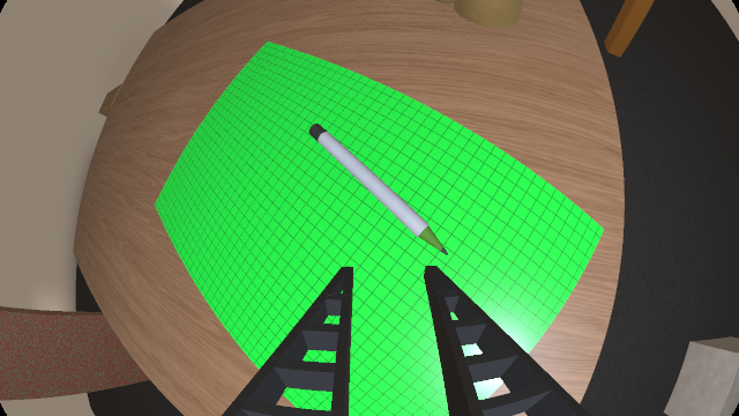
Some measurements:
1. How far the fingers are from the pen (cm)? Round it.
6 centimeters
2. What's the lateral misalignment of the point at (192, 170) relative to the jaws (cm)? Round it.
19 centimeters left
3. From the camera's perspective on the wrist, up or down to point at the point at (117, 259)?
Down
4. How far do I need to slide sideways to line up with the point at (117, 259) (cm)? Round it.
39 centimeters left
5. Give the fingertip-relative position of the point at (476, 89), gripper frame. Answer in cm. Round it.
7 centimeters right, then 7 centimeters up, then 10 centimeters forward
